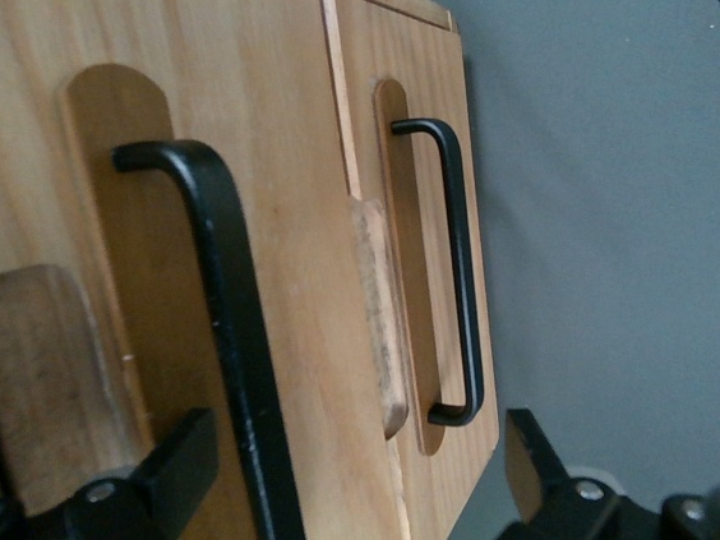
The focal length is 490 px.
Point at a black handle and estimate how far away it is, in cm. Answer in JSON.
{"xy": [197, 169], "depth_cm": 11.9}
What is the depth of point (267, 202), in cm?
18.1
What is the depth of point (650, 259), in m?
0.32
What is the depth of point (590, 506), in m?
0.09
